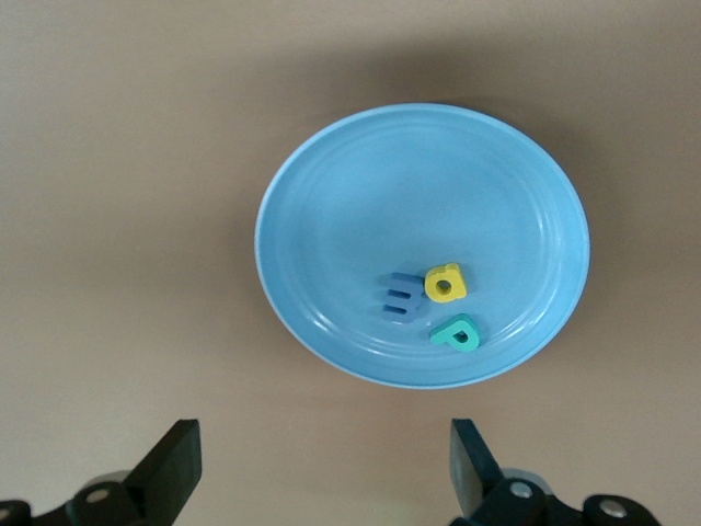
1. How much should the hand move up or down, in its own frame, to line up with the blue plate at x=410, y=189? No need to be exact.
Move the gripper 10 centimeters up.
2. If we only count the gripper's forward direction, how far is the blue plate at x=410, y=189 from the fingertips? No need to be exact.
The blue plate at x=410, y=189: 10 centimeters.
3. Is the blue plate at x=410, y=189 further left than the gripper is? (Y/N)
N
